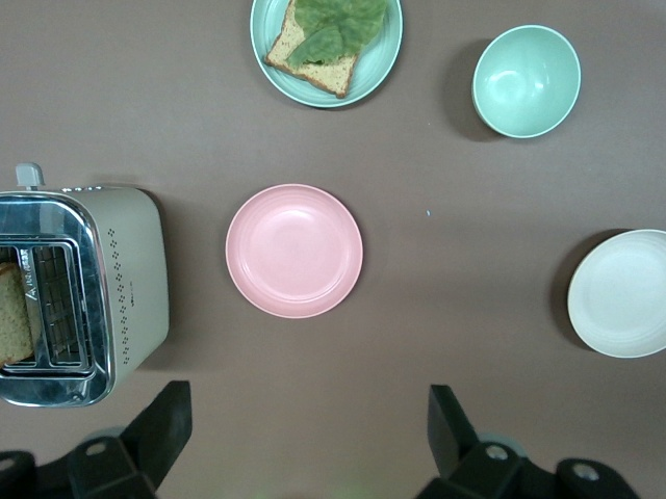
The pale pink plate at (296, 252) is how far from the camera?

60.2 centimetres

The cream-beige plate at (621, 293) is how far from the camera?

59.5 centimetres

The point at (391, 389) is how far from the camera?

64.8 centimetres

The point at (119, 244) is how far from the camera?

47.2 centimetres

